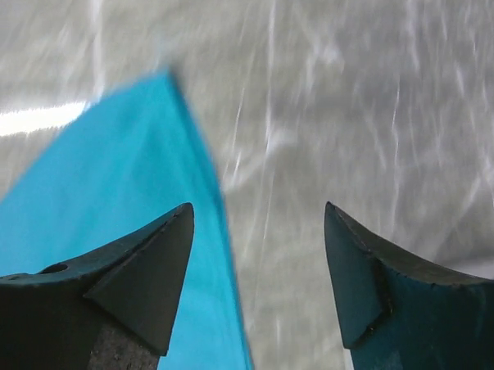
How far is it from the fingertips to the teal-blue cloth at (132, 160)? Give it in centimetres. About 12 centimetres
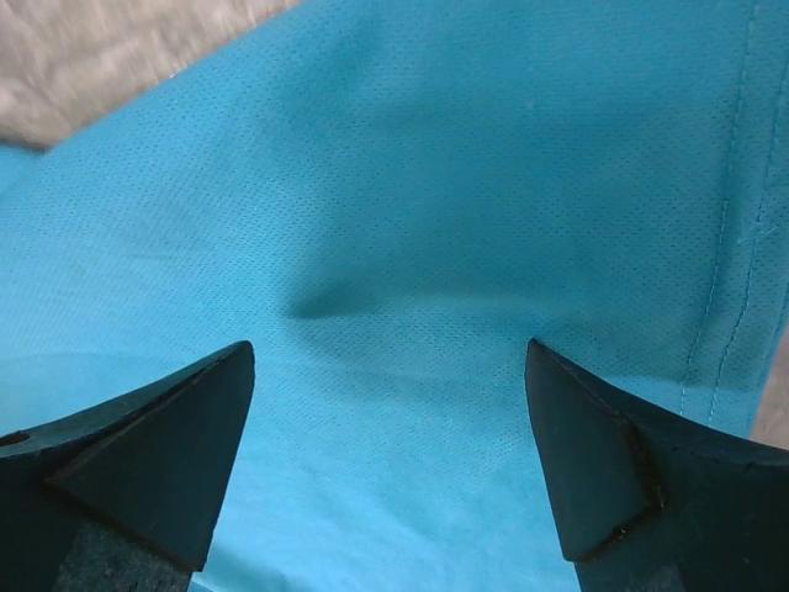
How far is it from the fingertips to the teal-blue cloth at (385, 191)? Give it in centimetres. About 5 centimetres
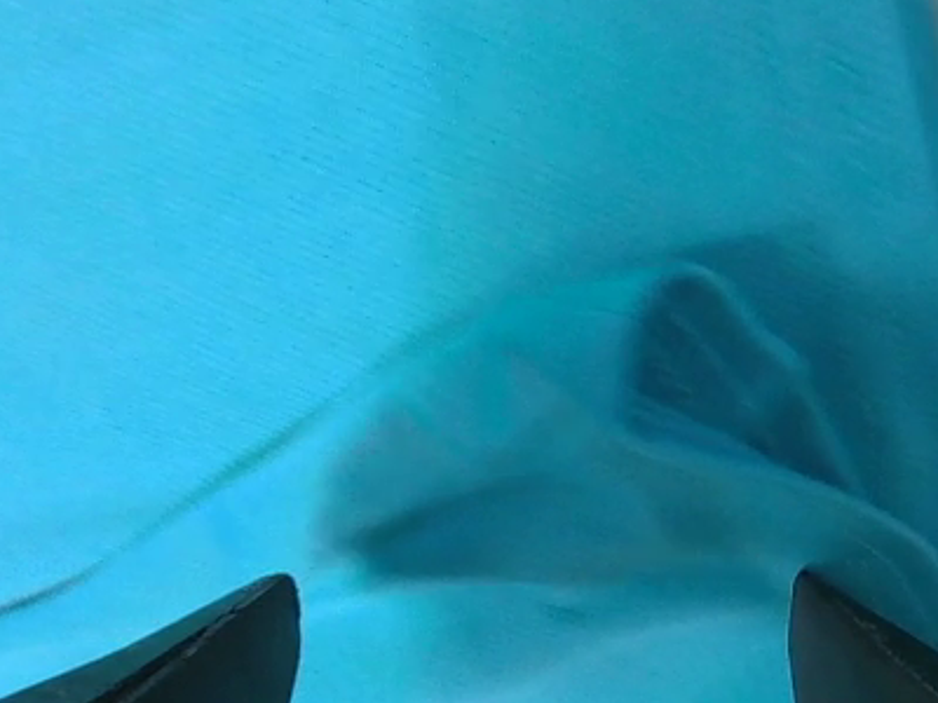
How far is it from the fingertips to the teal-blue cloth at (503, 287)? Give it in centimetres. About 5 centimetres
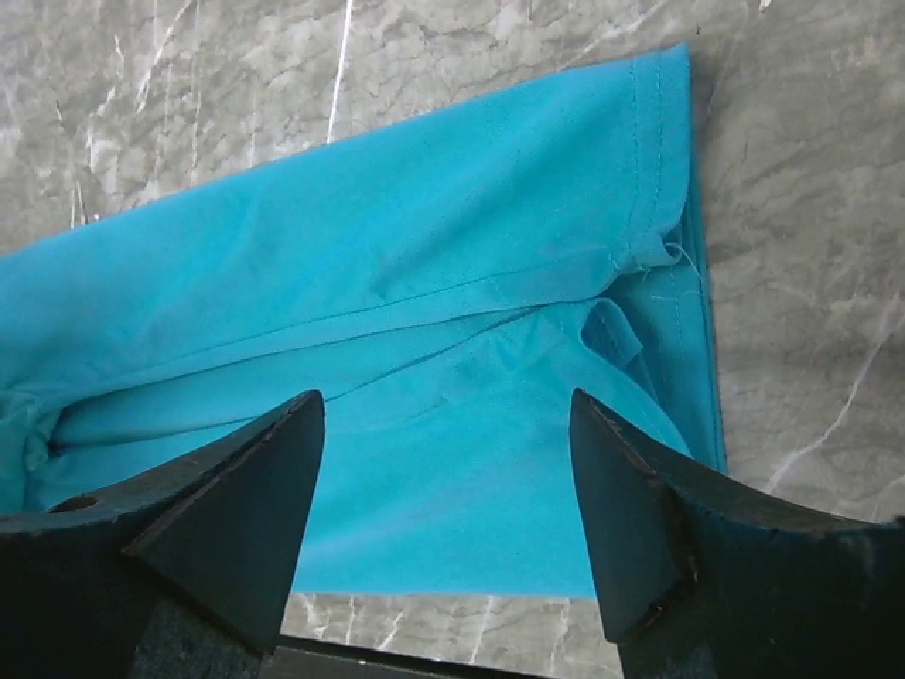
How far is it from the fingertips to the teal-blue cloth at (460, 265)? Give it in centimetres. About 9 centimetres
